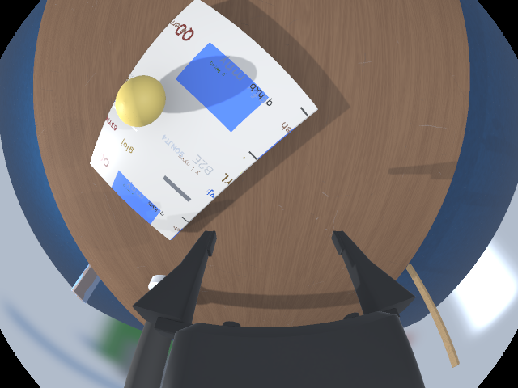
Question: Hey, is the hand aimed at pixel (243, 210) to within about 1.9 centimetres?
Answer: no

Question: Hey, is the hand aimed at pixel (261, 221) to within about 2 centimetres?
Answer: no

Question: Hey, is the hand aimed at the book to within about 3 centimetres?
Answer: no

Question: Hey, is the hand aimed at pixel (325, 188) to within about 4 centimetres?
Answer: no

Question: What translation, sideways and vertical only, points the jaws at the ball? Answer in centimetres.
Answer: 8.6 centimetres to the left and 8.2 centimetres up.

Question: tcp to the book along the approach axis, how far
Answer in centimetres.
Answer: Approx. 5.8 centimetres.

